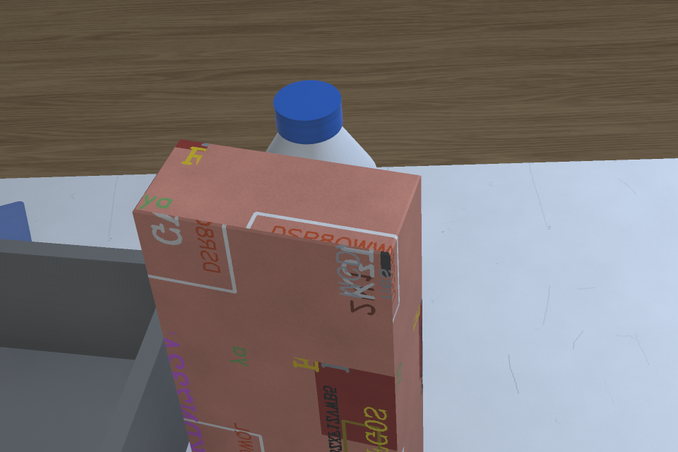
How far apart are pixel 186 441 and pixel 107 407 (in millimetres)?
48

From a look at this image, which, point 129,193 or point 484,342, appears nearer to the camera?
point 484,342

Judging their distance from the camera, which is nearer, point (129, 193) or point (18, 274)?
point (18, 274)

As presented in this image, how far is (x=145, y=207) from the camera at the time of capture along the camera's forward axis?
38.2 cm

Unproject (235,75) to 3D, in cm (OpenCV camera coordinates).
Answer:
(-18.3, -26.6, 194.5)

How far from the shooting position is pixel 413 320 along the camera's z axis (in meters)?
0.420

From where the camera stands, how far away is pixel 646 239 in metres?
0.616

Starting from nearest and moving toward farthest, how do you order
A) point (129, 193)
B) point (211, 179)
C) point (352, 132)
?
point (211, 179) → point (129, 193) → point (352, 132)

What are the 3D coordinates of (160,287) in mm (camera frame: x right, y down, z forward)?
(-66, 23, 406)

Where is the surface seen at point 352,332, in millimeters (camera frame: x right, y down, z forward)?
(5, 38, 391)

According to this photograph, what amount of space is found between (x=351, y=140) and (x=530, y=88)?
1.418 metres

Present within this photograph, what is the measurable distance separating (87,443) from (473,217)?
0.252 m

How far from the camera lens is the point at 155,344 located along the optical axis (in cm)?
47.9

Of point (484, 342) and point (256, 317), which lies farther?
point (484, 342)

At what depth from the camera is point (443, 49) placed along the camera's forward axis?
6.462 ft

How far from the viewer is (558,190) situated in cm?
65.1

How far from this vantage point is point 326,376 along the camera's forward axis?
41.2 centimetres

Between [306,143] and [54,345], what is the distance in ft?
0.624

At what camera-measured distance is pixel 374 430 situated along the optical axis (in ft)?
1.399

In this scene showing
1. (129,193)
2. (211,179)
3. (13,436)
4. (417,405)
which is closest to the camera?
(211,179)

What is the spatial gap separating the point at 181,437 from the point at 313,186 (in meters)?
0.187

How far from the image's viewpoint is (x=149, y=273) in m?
0.402

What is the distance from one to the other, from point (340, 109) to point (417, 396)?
0.129 metres
